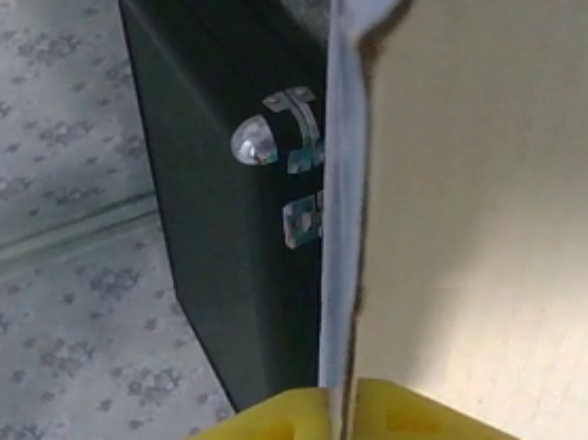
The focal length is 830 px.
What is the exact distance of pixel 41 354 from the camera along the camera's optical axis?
0.817 meters

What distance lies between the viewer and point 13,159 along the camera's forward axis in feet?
2.488

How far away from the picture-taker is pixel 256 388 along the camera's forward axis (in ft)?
1.593

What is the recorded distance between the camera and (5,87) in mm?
673

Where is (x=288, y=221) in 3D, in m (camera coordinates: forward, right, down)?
(0.377, -0.002, 0.000)

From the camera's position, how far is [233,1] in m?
0.434

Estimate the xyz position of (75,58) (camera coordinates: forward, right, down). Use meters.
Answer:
(0.678, -0.180, -0.134)

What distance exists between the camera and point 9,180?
78.0 centimetres

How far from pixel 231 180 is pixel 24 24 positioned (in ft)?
1.089

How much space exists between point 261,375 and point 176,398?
1.200 ft

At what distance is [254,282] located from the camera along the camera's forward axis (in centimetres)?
40.7

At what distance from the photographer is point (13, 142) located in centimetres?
73.8

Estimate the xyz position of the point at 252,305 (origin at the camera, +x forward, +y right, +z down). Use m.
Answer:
(0.420, -0.020, 0.041)

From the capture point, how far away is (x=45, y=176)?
31.54 inches

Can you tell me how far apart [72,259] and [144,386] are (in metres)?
0.156
